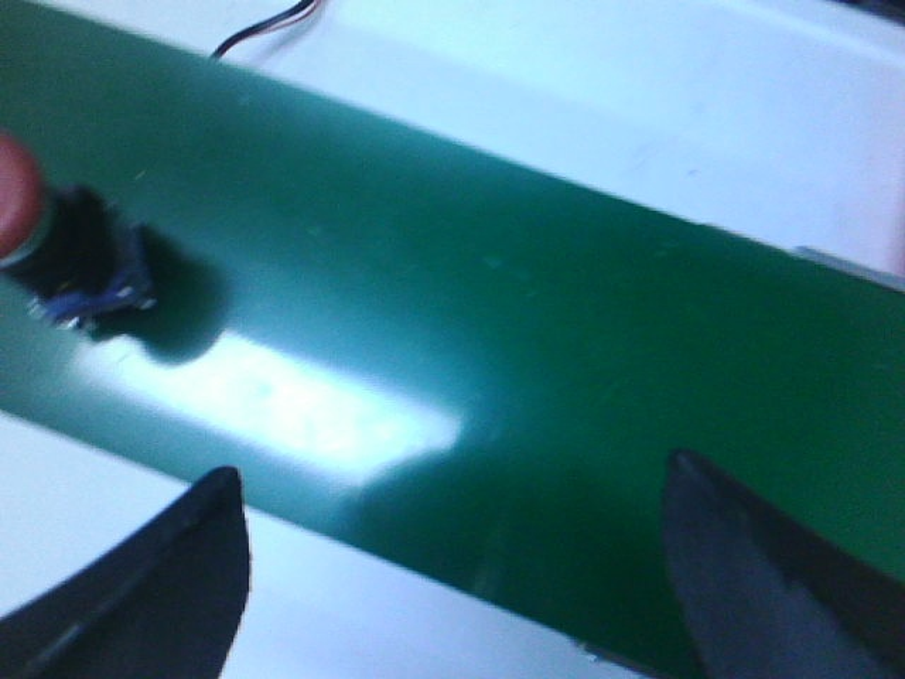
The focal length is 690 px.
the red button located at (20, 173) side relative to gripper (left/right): left
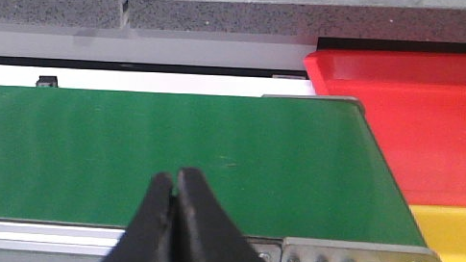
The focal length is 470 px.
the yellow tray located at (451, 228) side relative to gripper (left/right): right
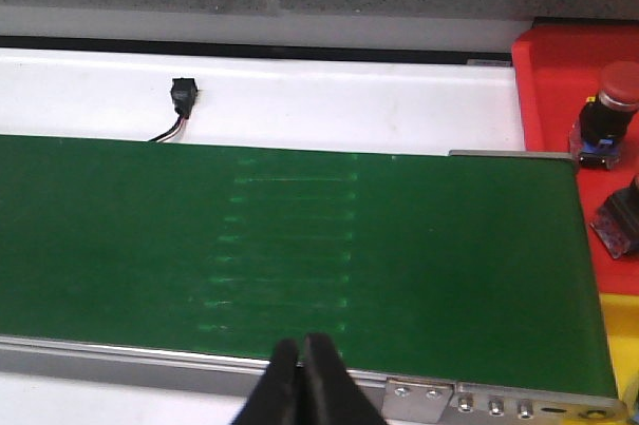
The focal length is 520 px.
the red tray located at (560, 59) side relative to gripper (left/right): right
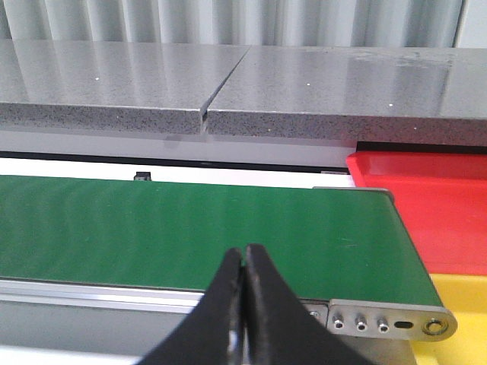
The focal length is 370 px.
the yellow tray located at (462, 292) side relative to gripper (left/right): right
